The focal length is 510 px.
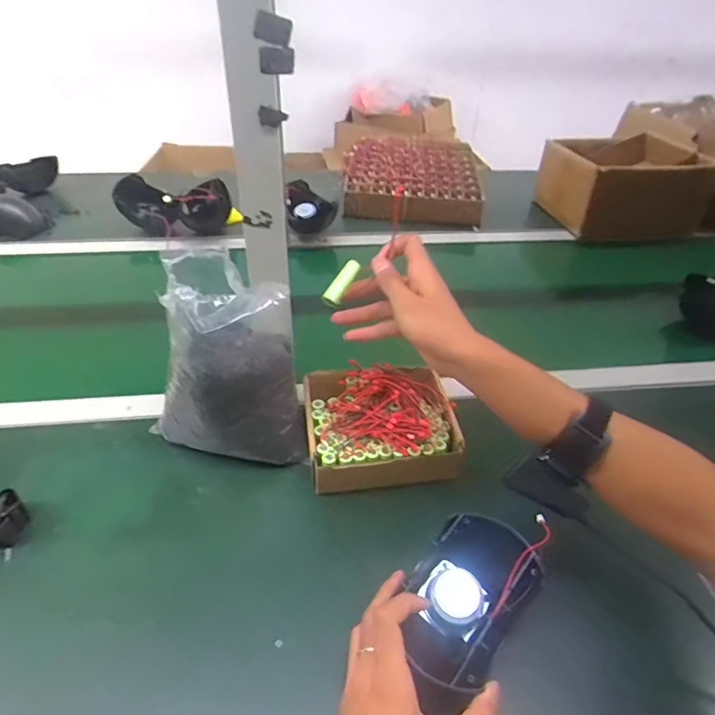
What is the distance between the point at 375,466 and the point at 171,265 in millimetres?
291

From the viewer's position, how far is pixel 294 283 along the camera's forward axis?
1.073 meters

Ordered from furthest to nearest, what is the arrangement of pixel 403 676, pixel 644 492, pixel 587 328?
pixel 587 328 > pixel 644 492 > pixel 403 676

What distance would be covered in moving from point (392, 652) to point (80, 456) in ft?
1.383

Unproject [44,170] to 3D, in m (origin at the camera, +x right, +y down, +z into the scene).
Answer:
(-0.693, -0.413, 1.139)

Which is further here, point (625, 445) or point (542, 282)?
point (542, 282)

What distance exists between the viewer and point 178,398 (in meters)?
0.532

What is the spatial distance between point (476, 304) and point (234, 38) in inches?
29.33

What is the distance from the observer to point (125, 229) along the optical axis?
99.8cm

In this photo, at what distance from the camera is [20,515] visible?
0.504 m

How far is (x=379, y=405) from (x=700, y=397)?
44.9 centimetres

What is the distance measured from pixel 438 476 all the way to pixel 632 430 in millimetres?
201

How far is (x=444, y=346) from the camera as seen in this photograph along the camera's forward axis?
0.452 meters

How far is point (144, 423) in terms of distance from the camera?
62.0 centimetres

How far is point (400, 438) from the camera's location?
535mm

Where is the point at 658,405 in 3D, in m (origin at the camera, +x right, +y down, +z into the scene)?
(0.404, 0.064, 0.690)

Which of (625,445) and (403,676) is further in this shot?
(625,445)

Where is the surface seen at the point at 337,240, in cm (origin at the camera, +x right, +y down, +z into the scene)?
(-4.0, -23.2, 101.6)

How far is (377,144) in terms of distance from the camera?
4.434 feet

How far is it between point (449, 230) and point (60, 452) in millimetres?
809

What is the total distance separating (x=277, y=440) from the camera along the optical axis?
1.845 ft

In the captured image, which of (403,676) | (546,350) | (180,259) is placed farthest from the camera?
(546,350)

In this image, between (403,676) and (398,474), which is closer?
(403,676)
